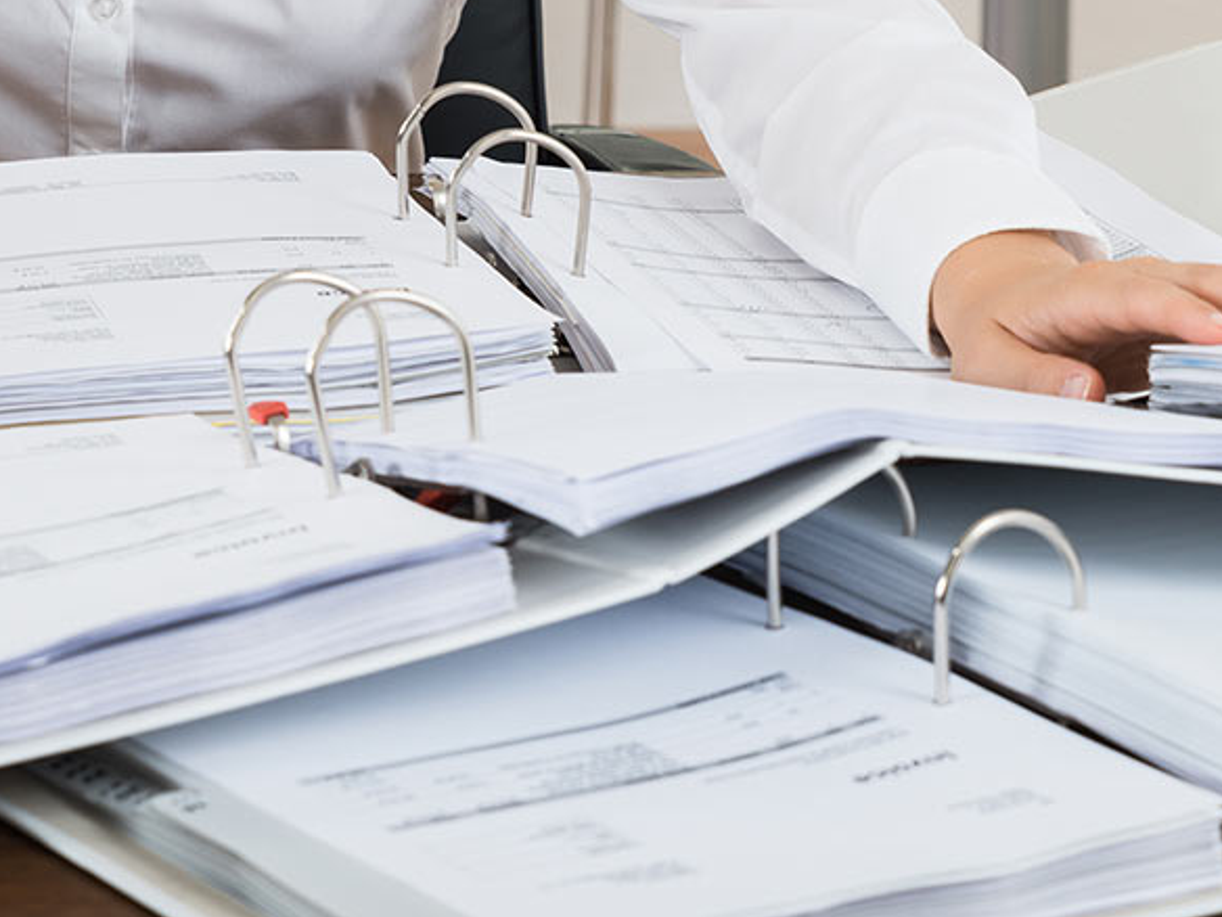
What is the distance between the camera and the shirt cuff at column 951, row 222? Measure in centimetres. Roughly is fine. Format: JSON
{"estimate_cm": 166}

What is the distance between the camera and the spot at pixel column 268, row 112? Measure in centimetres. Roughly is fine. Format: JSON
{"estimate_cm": 220}

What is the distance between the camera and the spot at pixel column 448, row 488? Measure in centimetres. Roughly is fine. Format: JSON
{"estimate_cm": 136}

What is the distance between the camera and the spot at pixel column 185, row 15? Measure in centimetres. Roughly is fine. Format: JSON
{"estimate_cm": 216}

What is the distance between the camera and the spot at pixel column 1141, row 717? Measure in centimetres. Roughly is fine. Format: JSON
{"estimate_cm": 129}

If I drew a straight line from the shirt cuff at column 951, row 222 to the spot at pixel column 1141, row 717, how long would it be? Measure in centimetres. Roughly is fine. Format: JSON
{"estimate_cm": 39}

